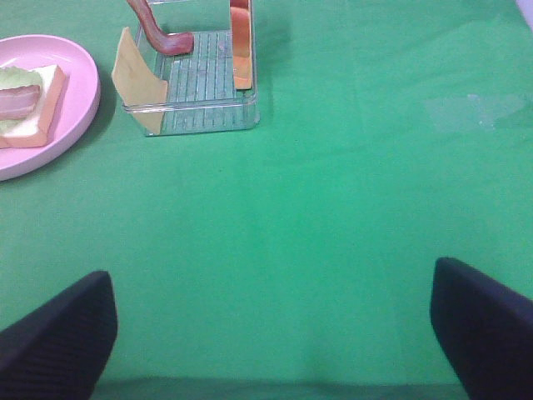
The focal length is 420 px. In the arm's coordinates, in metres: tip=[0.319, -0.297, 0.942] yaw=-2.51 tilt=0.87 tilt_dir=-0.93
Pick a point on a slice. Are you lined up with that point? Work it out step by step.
Slice: at (30, 133)
Spot straight below the gripper: (260, 367)
Error right in the image ≈ -0.230 m
Error up in the image ≈ 0.217 m
Image right, in the arm's axes = (cos(yaw), sin(yaw)) = (cos(-2.51), sin(-2.51)) = (-0.807, -0.590)
Image up, in the arm's axes = (-sin(yaw), cos(yaw)) = (0.590, -0.807)
Move = error right × image right + error up × image up = -0.230 × (-0.807, -0.590) + 0.217 × (0.590, -0.807) = (0.314, -0.039) m
New position = tip + move = (0.319, -0.297) + (0.314, -0.039) = (0.633, -0.336) m
Length of the move = √(0.314² + (-0.039)²) = 0.316 m
Lined up (within 0.02 m)? 0.316 ≥ 0.02, so no
